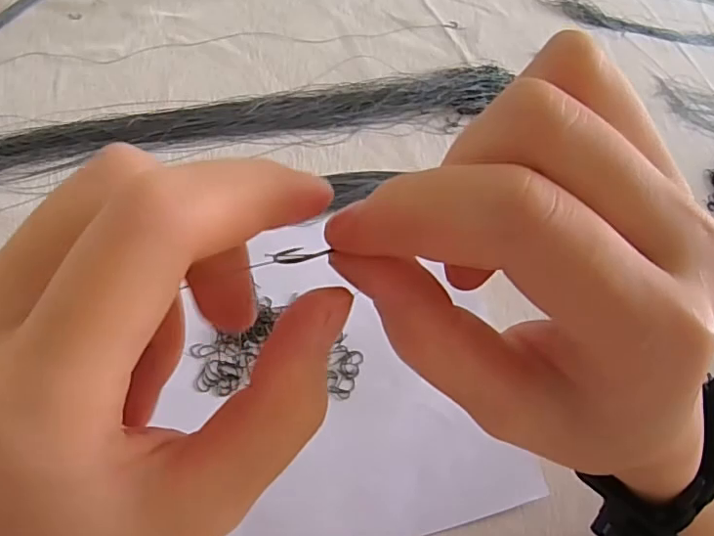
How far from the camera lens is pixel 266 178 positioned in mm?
105

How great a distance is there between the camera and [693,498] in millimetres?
176

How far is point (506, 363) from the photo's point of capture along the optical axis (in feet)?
0.417

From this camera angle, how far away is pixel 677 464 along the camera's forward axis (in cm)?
16.4

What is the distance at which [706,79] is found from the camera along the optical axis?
2.123 feet

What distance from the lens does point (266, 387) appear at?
0.391 feet

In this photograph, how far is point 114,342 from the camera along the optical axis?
0.089 metres
